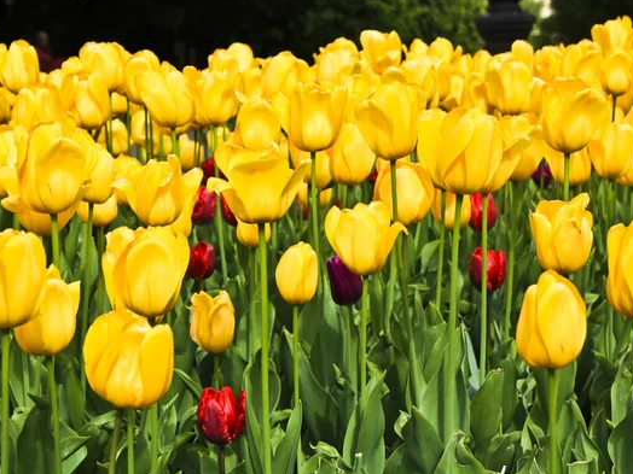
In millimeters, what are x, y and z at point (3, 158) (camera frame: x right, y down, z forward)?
(-681, -171, 2351)

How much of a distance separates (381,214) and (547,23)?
22.8 m

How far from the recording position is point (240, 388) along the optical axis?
87.3 inches

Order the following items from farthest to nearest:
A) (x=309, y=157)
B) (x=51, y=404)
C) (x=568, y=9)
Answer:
(x=568, y=9), (x=309, y=157), (x=51, y=404)

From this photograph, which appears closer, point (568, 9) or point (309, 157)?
point (309, 157)

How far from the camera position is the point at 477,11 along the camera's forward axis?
22.1 meters

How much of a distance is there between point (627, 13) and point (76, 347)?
18083 mm

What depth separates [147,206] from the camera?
208cm

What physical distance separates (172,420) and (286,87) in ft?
4.70

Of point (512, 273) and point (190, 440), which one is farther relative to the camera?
point (512, 273)

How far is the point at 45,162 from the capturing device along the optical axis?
6.06 ft

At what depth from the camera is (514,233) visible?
8.72 feet

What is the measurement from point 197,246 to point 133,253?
836 mm

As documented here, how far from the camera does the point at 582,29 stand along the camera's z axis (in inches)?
809

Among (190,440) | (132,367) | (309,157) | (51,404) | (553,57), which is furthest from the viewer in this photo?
(553,57)

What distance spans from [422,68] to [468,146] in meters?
1.56

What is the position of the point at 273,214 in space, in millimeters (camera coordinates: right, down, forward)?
(-71, -38, 1780)

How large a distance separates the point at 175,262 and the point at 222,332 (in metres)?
0.38

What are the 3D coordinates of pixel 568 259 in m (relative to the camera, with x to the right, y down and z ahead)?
(0.45, 0.04, 1.95)

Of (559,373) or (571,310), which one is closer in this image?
(571,310)

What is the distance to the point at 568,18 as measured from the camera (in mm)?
21769

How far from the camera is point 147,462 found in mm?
1931

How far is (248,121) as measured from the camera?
8.23 feet
